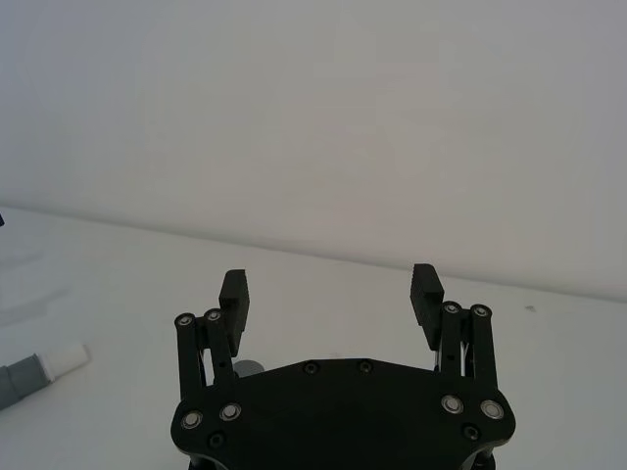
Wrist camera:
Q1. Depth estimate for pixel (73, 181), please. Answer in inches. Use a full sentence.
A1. Measured from the camera, pixel (73, 181) is 21.1 in away.

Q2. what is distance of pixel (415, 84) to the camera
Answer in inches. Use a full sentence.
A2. Pixel (415, 84) sits 14.2 in from the camera.

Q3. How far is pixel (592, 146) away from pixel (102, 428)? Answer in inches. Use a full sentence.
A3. Pixel (592, 146) and pixel (102, 428) are 18.5 in apart.

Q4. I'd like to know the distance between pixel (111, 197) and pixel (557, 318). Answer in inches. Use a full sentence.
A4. Measured point to point, pixel (111, 197) and pixel (557, 318) are 22.3 in apart.

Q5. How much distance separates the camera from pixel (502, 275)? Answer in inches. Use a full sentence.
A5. The distance from the camera to pixel (502, 275) comes out to 17.1 in.

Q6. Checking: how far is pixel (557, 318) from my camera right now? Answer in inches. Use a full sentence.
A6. From where the picture was taken, pixel (557, 318) is about 15.0 in away.

